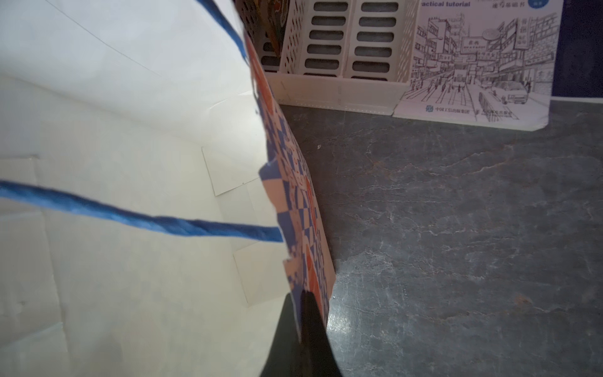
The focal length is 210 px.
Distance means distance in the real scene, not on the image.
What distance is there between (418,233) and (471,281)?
91 mm

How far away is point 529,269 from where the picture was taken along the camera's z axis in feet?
0.951

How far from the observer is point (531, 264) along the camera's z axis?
0.290m

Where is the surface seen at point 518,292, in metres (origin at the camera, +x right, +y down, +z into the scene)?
(0.303, 0.139, 0.291)

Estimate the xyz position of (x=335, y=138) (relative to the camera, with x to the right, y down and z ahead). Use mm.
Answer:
(62, -71, 346)

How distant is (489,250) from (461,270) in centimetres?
4.6

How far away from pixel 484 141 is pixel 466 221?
113 mm

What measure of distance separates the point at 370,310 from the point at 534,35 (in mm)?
430

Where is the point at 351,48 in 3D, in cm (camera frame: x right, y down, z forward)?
(8.8, -20.6, 34.5)

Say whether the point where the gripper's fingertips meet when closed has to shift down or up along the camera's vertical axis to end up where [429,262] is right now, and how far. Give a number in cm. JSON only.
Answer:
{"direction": "down", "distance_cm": 5.7}

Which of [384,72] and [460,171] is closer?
[460,171]

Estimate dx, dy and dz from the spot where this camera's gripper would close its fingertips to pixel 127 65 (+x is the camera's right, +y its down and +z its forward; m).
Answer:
(-0.117, -0.126, 0.049)

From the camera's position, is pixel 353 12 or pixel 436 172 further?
pixel 353 12

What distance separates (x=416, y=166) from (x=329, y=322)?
262 mm

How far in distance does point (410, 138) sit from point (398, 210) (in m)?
0.106

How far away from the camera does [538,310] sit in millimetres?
285

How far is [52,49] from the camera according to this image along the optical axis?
4.76 inches

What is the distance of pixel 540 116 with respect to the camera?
283 millimetres

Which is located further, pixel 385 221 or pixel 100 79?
pixel 385 221

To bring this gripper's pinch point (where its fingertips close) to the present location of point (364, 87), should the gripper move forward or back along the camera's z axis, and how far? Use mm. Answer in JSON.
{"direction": "forward", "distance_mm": 174}

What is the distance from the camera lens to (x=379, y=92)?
0.892 feet

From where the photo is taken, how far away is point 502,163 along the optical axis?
303mm

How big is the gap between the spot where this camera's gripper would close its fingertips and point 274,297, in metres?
0.278

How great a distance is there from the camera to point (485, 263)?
30.0cm

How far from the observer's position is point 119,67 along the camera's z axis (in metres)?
0.144
